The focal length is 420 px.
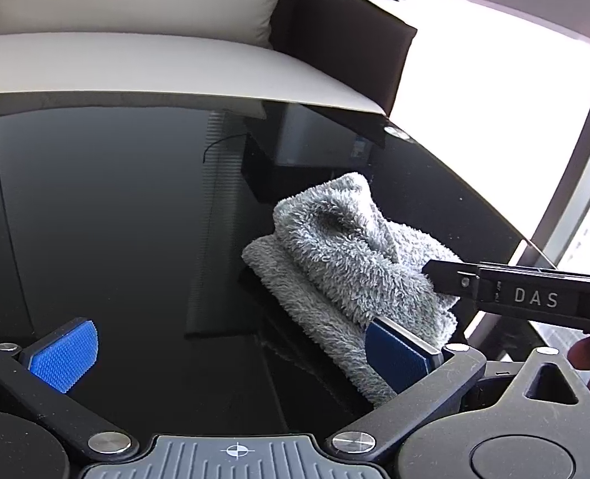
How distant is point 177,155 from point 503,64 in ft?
4.140

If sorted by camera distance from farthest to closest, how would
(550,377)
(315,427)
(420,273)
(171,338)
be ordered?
1. (420,273)
2. (171,338)
3. (315,427)
4. (550,377)

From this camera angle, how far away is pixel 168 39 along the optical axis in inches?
38.83

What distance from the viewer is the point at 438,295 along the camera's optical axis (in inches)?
8.98

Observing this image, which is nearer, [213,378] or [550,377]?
[550,377]

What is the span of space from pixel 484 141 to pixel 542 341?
1.243 m

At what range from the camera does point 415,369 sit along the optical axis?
0.111 metres

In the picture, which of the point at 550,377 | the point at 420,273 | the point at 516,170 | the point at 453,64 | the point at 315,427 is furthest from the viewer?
the point at 453,64

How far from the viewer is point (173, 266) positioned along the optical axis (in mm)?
249

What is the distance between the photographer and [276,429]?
0.178 m

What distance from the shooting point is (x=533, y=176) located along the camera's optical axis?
1163 mm

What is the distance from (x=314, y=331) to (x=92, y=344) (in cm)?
12.1

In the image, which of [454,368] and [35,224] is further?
[35,224]

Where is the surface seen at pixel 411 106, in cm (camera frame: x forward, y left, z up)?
(167.2, -51.0, 55.9)

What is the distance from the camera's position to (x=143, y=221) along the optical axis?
0.911 ft

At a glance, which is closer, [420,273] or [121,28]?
[420,273]

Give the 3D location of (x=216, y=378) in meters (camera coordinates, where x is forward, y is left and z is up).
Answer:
(0.193, 0.037, -0.069)

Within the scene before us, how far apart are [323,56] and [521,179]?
29.34 inches

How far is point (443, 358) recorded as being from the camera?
0.107 m

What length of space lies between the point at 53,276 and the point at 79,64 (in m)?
0.657

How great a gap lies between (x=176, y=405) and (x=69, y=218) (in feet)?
0.534

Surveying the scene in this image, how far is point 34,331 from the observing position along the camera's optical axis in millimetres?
182

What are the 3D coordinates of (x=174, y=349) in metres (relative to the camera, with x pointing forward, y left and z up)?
(0.201, 0.060, -0.057)
